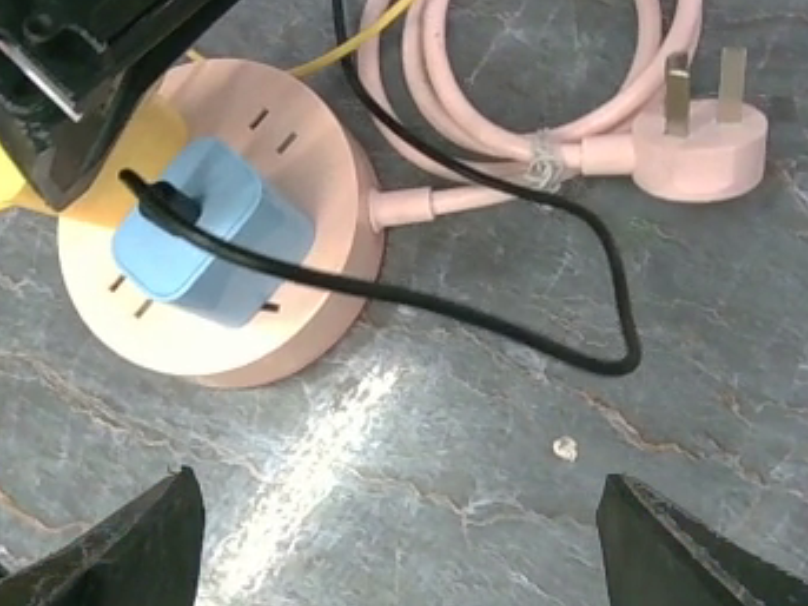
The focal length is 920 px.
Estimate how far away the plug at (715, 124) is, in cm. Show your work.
True size ≈ 3.5 cm
Edges: (634, 124), (766, 124)
Size in the image = 766 − 634 = 132 px
Depth = focal length × true size / size in the image = 920 × 3.5 / 132 = 24.4 cm
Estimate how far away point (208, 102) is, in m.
0.285
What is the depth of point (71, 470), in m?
0.312
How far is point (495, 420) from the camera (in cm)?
28.0
